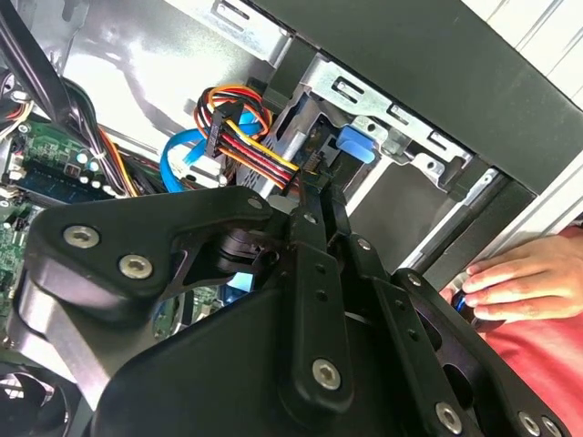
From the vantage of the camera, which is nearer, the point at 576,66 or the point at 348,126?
the point at 348,126

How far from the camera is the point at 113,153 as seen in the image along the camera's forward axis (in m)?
0.23

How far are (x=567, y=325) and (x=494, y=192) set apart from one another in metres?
0.39

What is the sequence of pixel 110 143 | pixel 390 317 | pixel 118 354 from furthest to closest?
pixel 110 143 → pixel 390 317 → pixel 118 354

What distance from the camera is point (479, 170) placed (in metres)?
0.16

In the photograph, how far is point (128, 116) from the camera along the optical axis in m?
0.29

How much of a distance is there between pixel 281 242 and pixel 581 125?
13.5 centimetres

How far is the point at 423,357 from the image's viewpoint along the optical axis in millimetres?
80

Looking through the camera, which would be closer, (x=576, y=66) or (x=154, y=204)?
(x=154, y=204)

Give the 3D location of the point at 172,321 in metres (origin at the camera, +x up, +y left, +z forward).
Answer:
(-0.095, 0.106, 0.323)

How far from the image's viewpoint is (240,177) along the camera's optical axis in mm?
230

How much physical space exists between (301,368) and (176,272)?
47mm

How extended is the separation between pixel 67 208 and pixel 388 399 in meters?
0.08

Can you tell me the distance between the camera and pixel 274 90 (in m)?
0.13

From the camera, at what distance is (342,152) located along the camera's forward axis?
0.531 ft

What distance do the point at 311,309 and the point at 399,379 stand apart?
0.02m

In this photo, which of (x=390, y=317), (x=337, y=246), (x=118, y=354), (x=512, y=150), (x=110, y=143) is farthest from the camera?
(x=110, y=143)

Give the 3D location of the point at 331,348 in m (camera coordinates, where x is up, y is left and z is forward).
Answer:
(-0.026, -0.008, 0.072)

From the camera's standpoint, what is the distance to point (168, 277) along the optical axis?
0.08 metres

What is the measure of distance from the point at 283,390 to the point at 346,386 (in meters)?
0.01

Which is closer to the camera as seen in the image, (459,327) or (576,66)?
(459,327)

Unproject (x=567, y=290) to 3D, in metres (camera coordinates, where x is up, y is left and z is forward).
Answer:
(-0.078, -0.289, 0.373)

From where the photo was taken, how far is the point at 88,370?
6.9 centimetres
